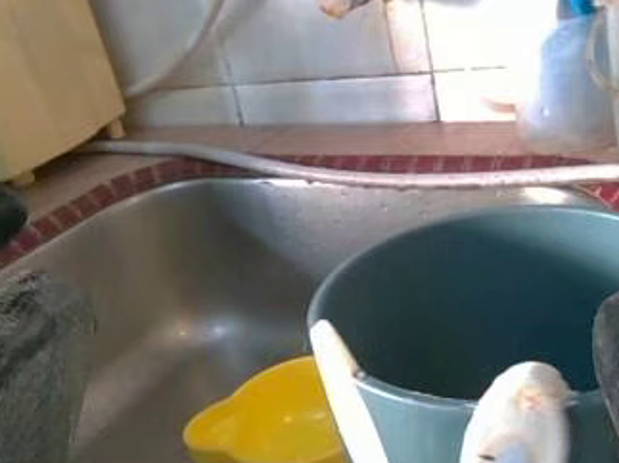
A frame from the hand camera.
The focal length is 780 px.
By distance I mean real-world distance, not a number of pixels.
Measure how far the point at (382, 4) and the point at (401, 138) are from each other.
about 9.8 centimetres
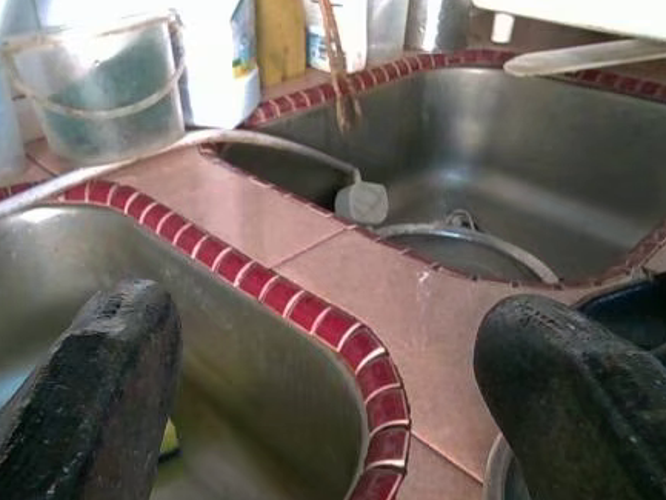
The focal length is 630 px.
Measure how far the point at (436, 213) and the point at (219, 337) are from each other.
about 40.7 centimetres
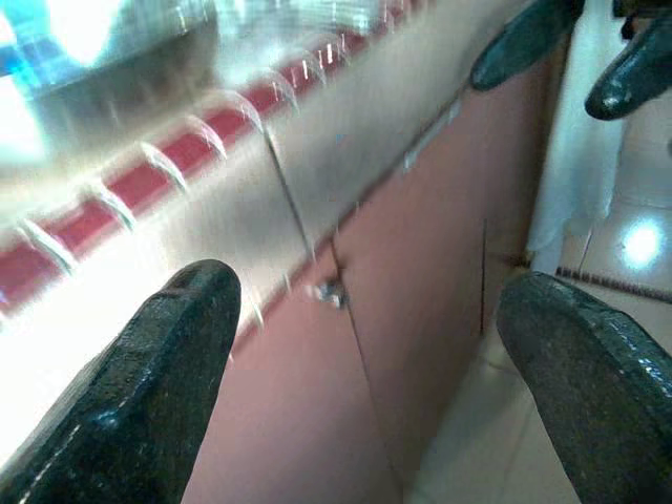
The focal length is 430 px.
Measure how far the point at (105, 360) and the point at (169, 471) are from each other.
about 2.1 centimetres
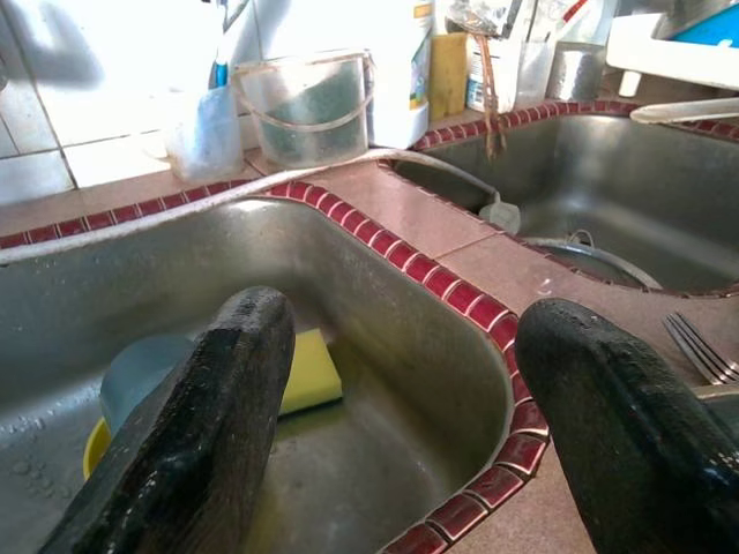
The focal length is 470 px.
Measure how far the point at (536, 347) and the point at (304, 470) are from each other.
about 30.8 centimetres
